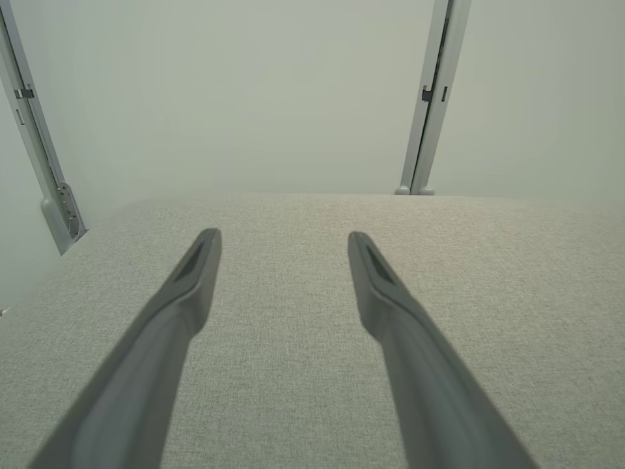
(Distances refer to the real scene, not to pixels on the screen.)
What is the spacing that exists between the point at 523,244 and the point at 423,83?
1.711 ft

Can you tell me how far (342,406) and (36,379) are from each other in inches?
9.48

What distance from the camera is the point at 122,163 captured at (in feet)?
2.67

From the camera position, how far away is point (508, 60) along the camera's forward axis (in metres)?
0.76

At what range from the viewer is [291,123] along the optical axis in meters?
0.80

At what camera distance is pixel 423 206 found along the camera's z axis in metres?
0.50

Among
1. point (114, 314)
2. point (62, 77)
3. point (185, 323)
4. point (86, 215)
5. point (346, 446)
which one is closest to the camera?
point (185, 323)

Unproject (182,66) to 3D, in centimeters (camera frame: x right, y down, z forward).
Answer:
(-30.8, -40.3, 70.7)

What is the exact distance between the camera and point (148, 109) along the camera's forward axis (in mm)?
748

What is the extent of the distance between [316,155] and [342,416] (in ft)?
2.32

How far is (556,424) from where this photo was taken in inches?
9.30

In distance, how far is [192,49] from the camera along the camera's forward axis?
692 mm

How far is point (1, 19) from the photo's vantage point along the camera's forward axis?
58.7cm

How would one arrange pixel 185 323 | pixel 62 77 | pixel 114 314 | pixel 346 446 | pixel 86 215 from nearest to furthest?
pixel 185 323 → pixel 346 446 → pixel 114 314 → pixel 62 77 → pixel 86 215

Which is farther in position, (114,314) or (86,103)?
(86,103)

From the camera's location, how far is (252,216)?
44.6 centimetres

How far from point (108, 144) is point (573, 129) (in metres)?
1.22

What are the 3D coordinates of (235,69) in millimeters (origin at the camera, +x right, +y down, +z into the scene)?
(-182, -394, 723)

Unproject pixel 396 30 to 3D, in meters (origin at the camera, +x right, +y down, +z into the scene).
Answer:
(0.189, -0.459, 0.712)

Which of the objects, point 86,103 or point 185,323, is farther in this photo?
point 86,103

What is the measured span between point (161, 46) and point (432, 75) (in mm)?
644

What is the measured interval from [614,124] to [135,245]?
1.14m
